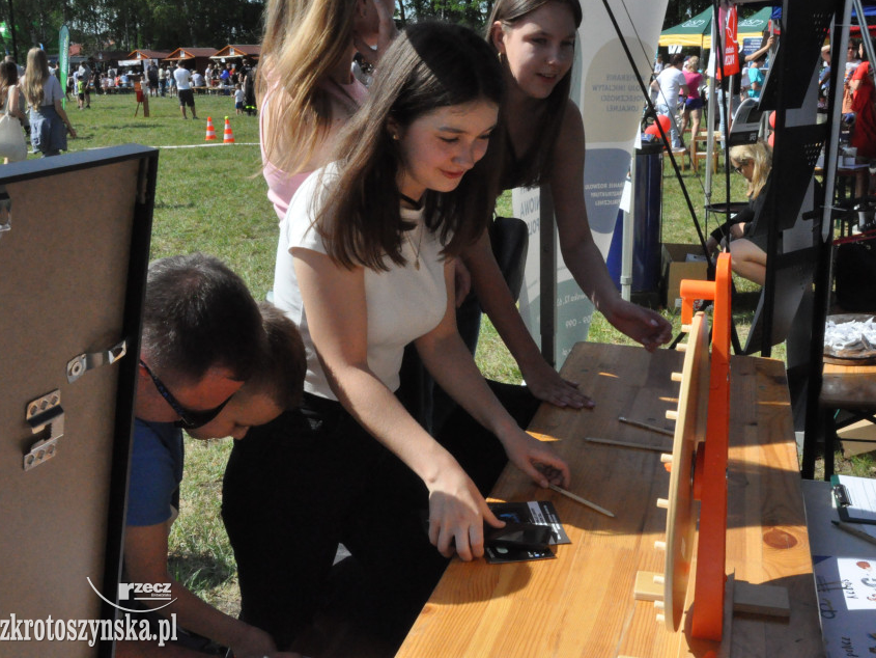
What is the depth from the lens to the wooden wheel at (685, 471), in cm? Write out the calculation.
Edges: (701, 311), (669, 629)
Real size across the line of sight ≈ 34.1 cm
Size in pixels = √((701 − 669)² + (629 − 311)²) = 320 px
Focal length ≈ 850 px
Depth = focal length × real size / size in pixels = 850 × 34.1 / 320 = 90.6 cm
